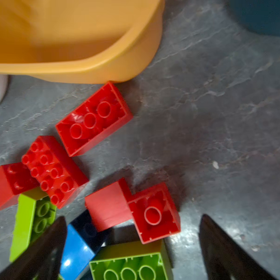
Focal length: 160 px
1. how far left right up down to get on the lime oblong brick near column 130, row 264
0.1 cm to the right and 6.0 cm down, roughly.
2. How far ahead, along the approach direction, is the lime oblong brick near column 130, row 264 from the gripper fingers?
1.0 cm more.
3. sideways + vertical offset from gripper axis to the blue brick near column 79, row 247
4.1 cm to the left and 4.7 cm down in the gripper's own frame.
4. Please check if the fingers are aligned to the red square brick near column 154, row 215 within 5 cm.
yes
